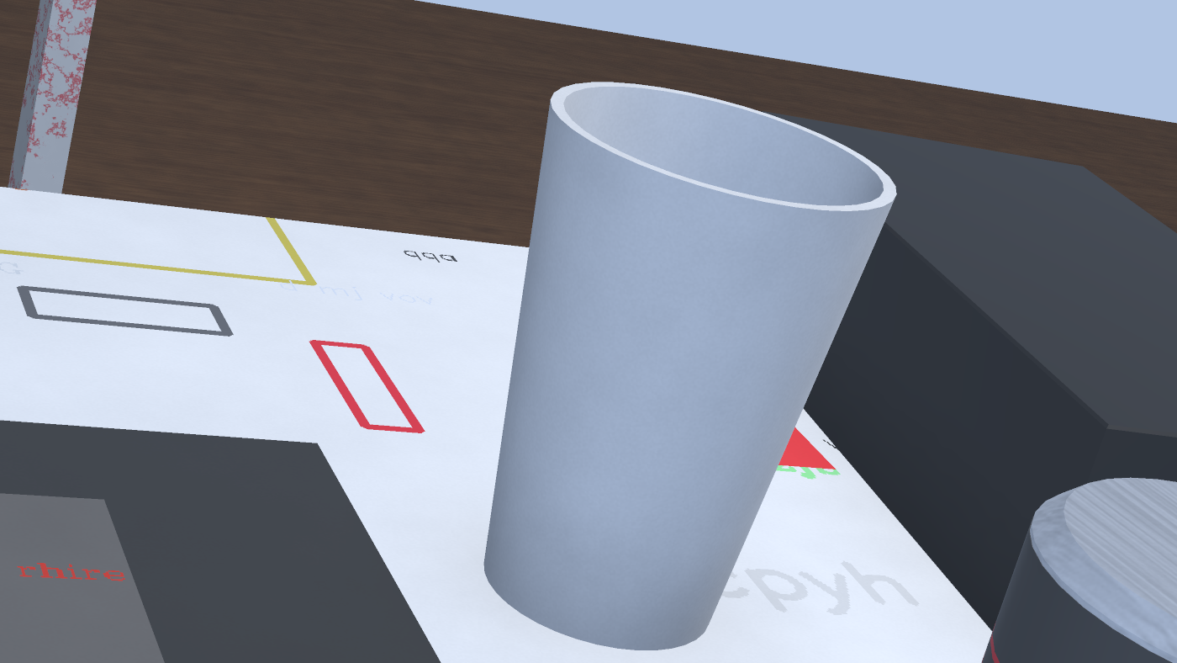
- the cup at column 665, row 351 distance from viewpoint (metres): 0.49
- range to the spot at column 573, row 399 (metres): 0.50
- the spot at column 1071, row 252 depth (metres): 0.69
- the spot at column 979, row 646 depth estimate (metres): 0.57
- distance between the cup at column 665, row 351 and the spot at column 484, row 468 (metres): 0.12
- the spot at column 484, row 468-the spot at column 847, row 241 closer to camera: spot at column 847, row 241
